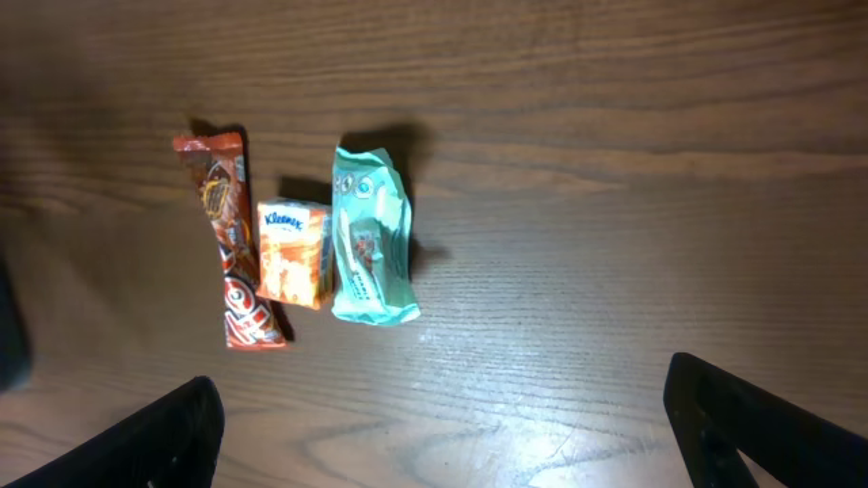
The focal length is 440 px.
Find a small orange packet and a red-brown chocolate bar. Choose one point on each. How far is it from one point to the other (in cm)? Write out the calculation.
Small orange packet: pixel (296, 283), depth ≈ 30.9 cm
Red-brown chocolate bar: pixel (212, 155), depth ≈ 32.2 cm
Difference in the image plane ≈ 11.4 cm
Depth difference = 32.2 − 30.9 = 1.3 cm
Distance = √(difference in the image plane² + depth difference²) = √(11.4² + 1.3²) = 11.5 cm
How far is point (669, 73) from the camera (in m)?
0.254
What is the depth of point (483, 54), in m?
0.277
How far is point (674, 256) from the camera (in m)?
0.276
